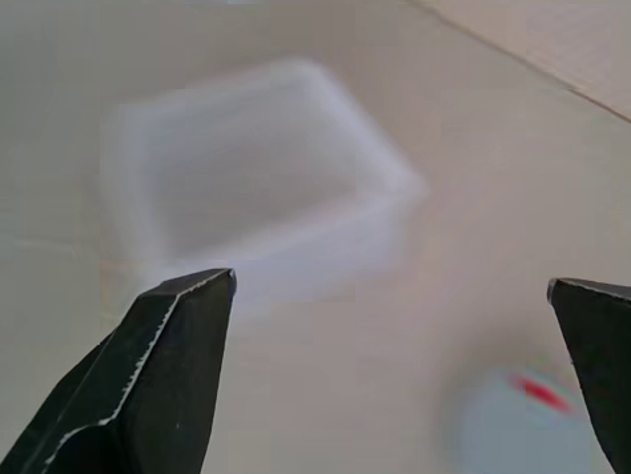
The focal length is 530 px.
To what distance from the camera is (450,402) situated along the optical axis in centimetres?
19.2

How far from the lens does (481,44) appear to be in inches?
13.75

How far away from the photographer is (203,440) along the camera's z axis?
84 millimetres

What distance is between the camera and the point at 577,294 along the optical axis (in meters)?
0.091

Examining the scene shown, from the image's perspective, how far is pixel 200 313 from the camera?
85 millimetres

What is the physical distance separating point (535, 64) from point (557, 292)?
28.1cm

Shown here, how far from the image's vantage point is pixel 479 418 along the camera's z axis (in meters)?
0.187

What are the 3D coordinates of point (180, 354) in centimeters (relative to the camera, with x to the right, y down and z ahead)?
(-1.9, 1.7, 7.5)

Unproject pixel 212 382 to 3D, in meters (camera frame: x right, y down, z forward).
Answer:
(-0.018, 0.025, 0.091)

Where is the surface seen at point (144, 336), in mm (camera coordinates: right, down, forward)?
(-22, 13, 69)

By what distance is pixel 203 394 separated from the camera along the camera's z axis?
0.280ft

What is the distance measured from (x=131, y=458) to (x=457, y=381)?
158 millimetres

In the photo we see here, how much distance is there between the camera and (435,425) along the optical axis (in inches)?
7.38

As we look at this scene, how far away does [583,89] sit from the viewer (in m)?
0.313
